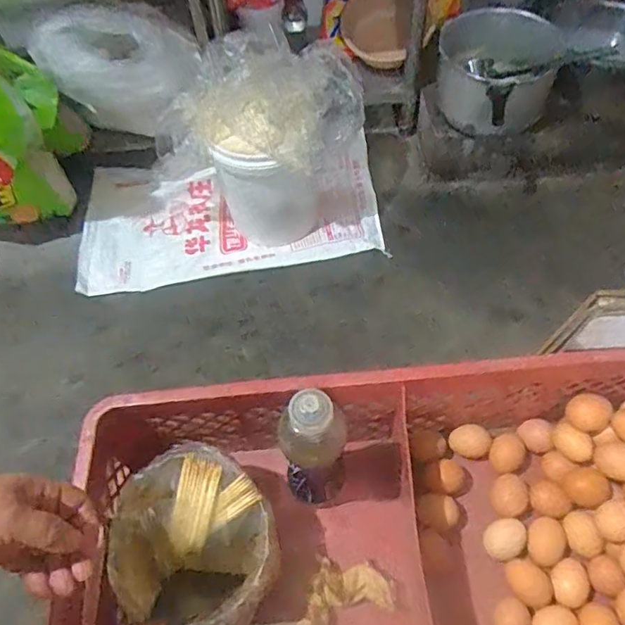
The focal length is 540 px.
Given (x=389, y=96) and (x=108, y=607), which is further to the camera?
(x=389, y=96)

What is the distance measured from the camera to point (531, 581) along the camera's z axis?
58.2 cm

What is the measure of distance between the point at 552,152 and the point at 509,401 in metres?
1.267

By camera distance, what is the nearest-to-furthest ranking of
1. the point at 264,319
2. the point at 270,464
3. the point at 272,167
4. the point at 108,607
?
the point at 108,607
the point at 270,464
the point at 272,167
the point at 264,319

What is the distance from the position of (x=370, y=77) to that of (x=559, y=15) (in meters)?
0.895

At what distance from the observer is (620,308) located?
1.643 feet

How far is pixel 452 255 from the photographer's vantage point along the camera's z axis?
1.594 metres

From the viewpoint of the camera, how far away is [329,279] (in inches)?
61.40

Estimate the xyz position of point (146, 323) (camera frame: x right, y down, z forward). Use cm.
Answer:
(-46.5, 3.1, 153.9)

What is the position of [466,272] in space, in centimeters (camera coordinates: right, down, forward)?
(46.2, -12.1, 160.4)

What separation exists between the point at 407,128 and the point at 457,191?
40.2 centimetres

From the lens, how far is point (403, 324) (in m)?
1.608

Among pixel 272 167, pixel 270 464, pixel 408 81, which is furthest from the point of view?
pixel 408 81

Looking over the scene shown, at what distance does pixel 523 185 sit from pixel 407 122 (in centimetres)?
48.6

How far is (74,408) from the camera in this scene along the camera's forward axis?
140.9 centimetres

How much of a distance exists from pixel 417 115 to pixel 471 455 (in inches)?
60.32

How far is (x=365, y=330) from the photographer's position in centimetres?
159.9

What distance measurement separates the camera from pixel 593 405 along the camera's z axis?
1.999 ft

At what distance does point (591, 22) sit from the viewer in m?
2.032

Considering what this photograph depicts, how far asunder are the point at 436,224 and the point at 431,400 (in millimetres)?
1103

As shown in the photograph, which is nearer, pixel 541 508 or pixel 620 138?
pixel 541 508

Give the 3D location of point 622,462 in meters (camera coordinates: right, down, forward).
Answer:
(0.349, 0.168, 0.593)

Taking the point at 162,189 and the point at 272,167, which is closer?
the point at 272,167
